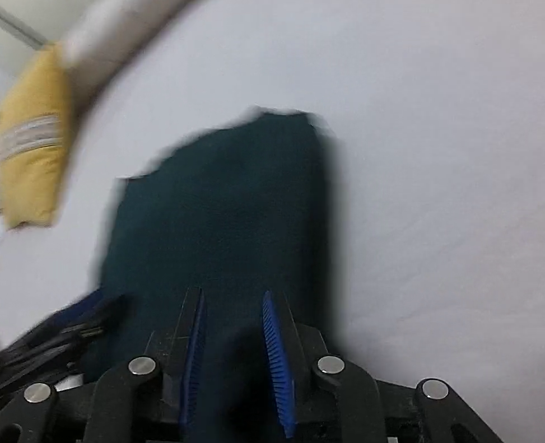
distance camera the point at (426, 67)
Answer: 18.9cm
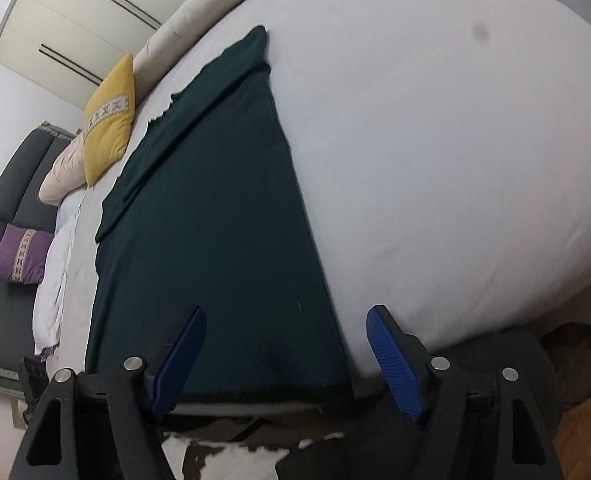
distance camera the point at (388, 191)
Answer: 14.8cm
